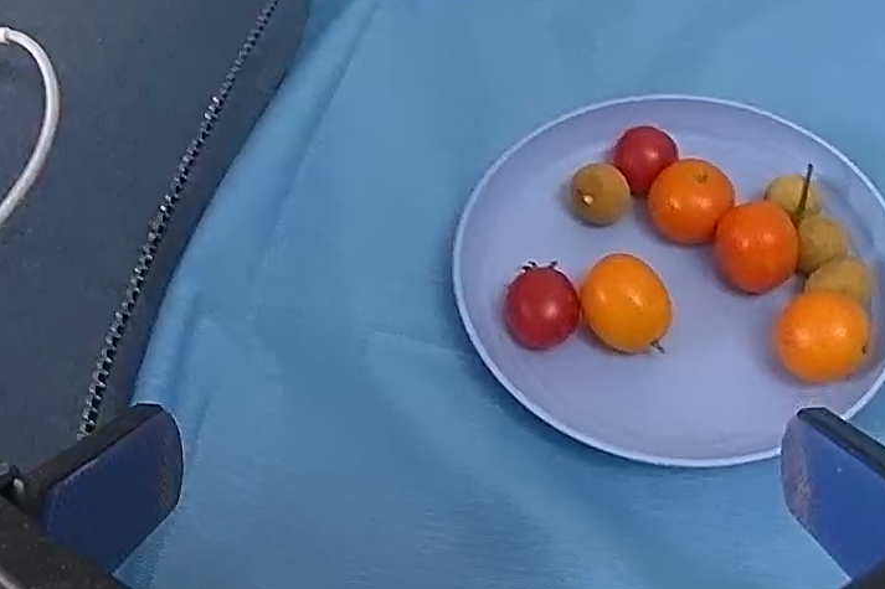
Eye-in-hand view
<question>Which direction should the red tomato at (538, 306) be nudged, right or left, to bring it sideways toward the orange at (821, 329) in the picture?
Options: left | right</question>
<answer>right</answer>
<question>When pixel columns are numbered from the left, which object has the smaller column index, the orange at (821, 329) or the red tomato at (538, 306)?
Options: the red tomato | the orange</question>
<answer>the red tomato</answer>
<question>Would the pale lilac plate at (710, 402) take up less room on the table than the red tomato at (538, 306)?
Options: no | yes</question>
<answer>no</answer>
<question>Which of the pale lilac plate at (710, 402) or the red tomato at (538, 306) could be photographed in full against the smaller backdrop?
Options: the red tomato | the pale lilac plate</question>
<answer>the red tomato</answer>
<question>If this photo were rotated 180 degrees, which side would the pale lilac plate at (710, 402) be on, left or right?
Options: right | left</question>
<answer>left</answer>
